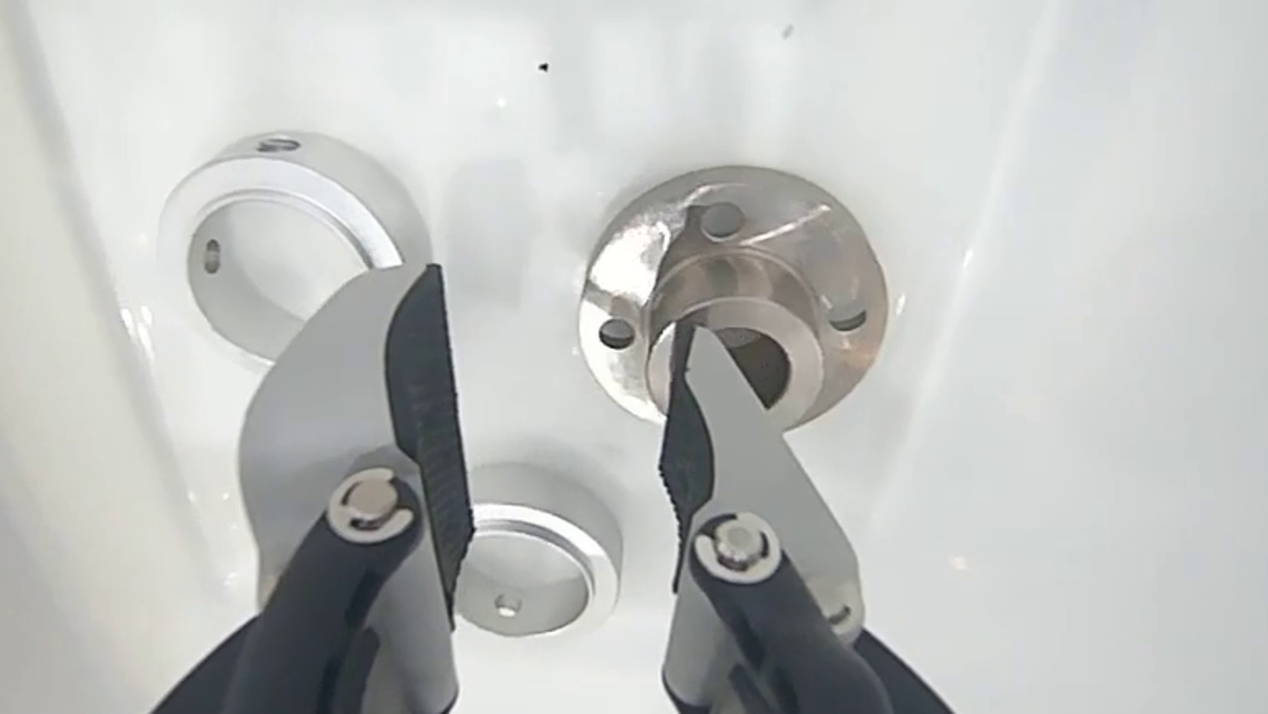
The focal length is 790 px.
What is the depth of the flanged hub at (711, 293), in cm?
14.2
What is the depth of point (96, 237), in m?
0.163
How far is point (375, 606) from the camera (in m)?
0.084
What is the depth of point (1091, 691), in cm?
20.7
